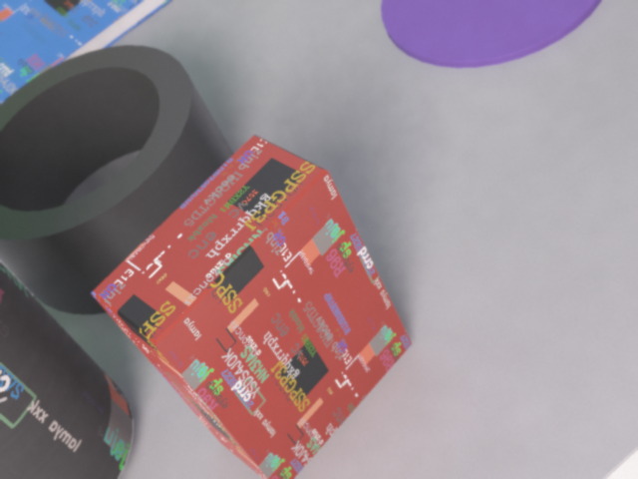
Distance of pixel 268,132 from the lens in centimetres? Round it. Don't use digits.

Forty-two centimetres

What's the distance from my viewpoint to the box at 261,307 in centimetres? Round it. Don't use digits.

Twenty-seven centimetres

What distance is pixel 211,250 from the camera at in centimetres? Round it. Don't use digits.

Twenty-six centimetres

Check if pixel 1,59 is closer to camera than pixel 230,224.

No

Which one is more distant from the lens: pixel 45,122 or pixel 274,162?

Pixel 45,122

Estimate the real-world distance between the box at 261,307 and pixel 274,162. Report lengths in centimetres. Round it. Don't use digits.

Four centimetres

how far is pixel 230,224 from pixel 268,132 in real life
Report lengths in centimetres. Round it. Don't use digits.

Sixteen centimetres

